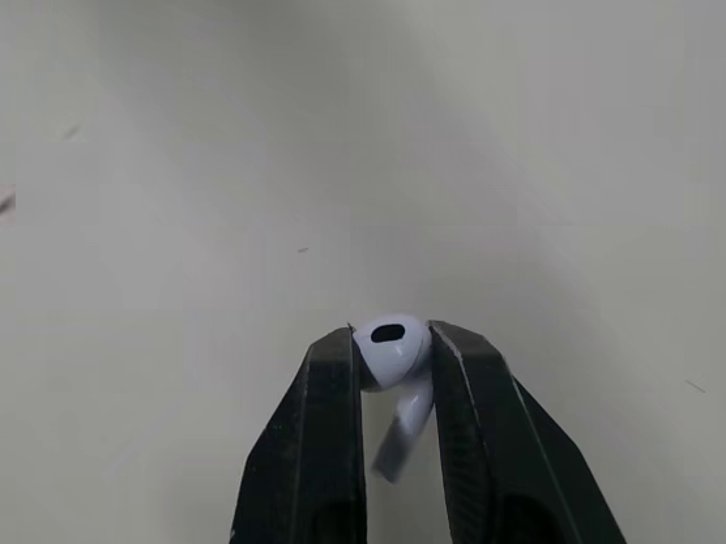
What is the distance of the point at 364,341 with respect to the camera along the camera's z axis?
92 mm

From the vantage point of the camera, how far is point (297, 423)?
6.9 centimetres

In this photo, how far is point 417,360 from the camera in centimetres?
9.2

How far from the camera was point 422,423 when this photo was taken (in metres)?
0.095

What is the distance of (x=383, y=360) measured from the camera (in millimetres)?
91

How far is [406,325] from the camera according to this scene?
9.9 cm

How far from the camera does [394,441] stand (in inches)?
3.66

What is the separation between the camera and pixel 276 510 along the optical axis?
60 millimetres

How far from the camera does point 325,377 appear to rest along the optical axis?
7.5 centimetres
